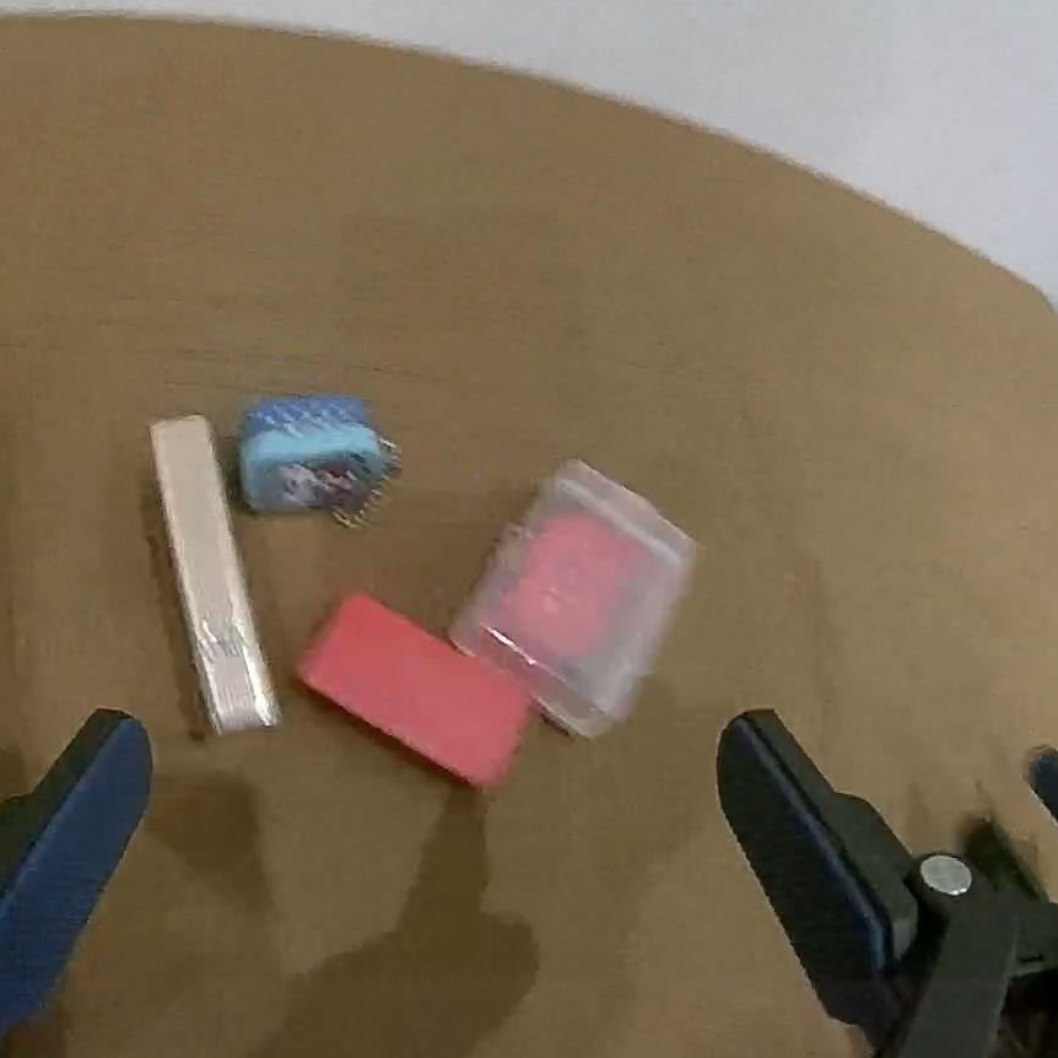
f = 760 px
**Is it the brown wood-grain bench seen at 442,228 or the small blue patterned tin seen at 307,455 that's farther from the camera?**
the brown wood-grain bench

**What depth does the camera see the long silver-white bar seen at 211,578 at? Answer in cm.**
18.0 centimetres

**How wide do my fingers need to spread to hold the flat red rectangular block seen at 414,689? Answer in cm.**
2.8 centimetres

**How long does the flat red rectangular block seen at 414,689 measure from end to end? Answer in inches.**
2.3 inches

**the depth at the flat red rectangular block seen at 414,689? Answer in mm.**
185 millimetres

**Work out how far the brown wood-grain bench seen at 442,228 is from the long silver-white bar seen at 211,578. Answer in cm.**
16.9 centimetres

